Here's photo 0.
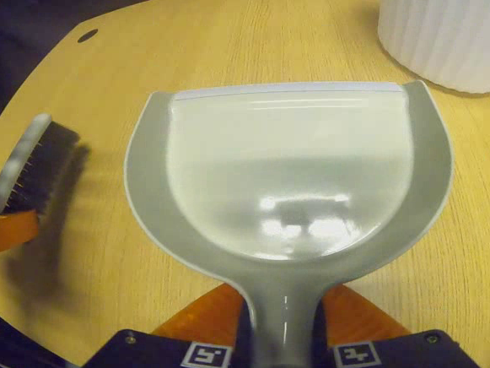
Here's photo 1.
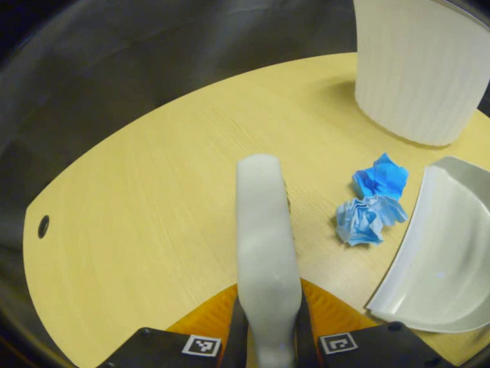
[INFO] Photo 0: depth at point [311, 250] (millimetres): 150
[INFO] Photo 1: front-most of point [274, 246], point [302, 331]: point [302, 331]
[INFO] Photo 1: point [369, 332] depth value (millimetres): 52
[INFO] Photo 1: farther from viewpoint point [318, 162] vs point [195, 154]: point [195, 154]
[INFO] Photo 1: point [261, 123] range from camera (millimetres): 280
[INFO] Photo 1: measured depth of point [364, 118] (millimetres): 258
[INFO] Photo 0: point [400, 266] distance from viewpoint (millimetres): 149
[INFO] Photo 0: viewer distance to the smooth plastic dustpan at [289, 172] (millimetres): 169
